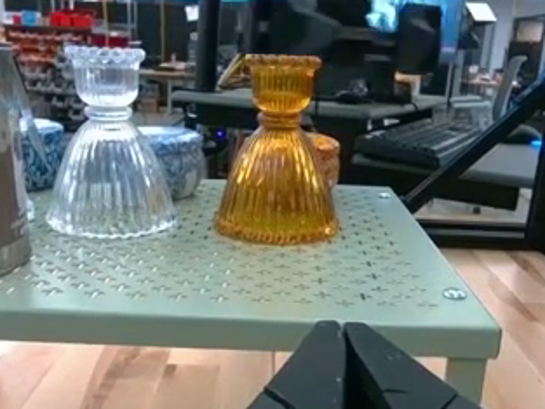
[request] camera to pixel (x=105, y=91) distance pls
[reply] About 0.300m
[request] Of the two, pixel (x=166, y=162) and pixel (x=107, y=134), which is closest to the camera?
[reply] Pixel (x=107, y=134)
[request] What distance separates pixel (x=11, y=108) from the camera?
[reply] About 0.237m
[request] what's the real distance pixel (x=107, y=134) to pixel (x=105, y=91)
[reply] About 0.022m
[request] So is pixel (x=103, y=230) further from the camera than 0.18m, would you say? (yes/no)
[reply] Yes
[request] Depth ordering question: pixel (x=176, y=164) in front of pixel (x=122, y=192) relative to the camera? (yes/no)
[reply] No
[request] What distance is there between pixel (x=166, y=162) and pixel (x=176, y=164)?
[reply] About 0.008m
